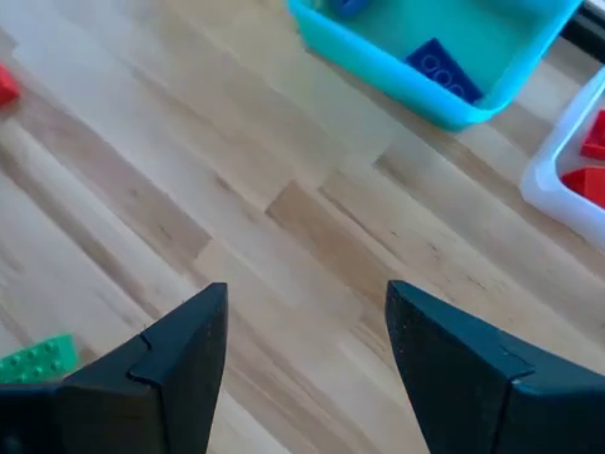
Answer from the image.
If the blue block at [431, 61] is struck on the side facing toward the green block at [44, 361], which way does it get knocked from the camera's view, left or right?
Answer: Right
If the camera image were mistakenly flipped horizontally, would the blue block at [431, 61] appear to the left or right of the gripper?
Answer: Left
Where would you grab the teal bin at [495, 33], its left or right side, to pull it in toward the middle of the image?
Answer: Left
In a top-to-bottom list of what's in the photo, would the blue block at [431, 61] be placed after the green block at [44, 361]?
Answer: No
